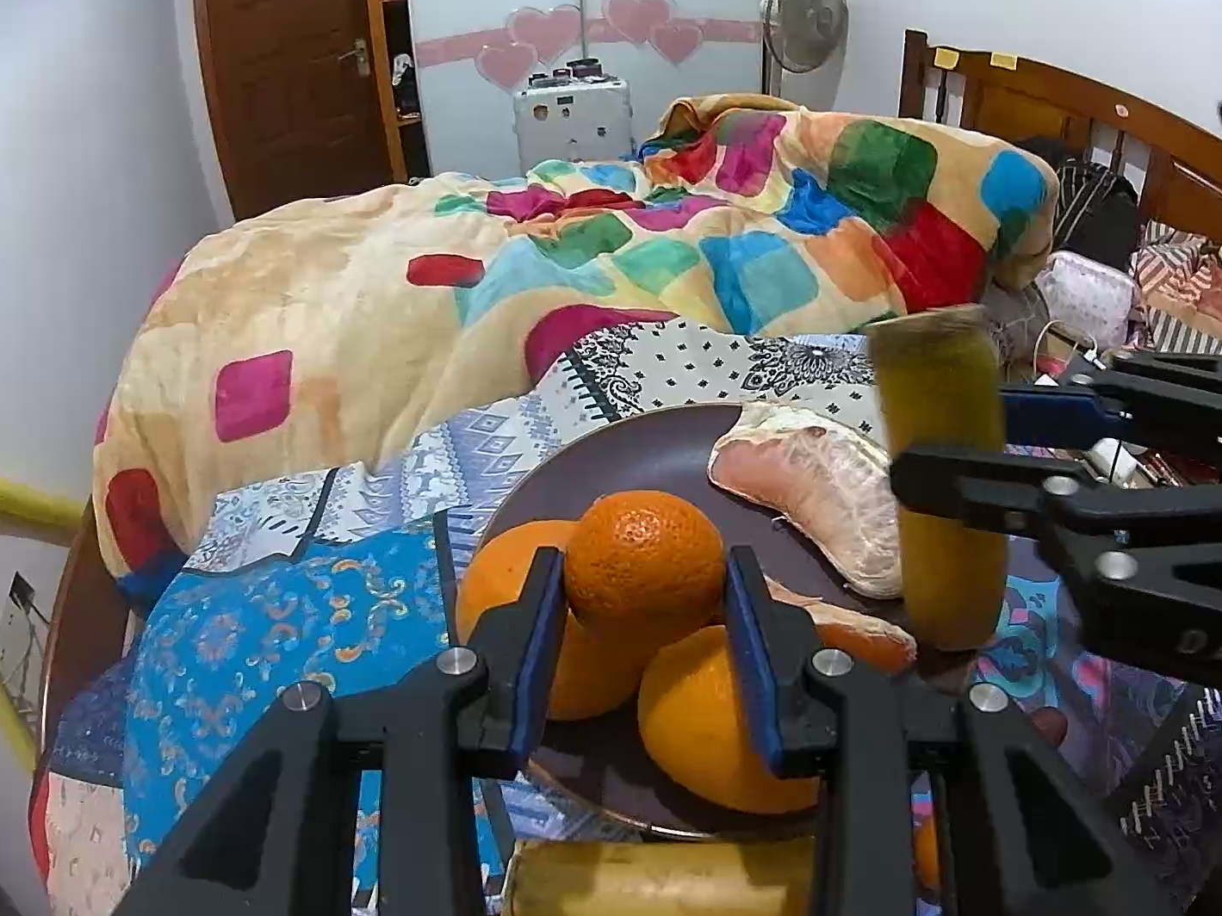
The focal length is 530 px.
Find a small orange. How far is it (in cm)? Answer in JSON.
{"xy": [643, 558], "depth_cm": 10.4}
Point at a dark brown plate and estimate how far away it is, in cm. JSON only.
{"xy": [600, 764], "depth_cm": 14.0}
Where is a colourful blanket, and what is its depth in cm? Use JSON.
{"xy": [318, 332], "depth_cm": 42.0}
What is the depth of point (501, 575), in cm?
14.3
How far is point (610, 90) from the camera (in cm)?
137.7
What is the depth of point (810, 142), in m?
0.654
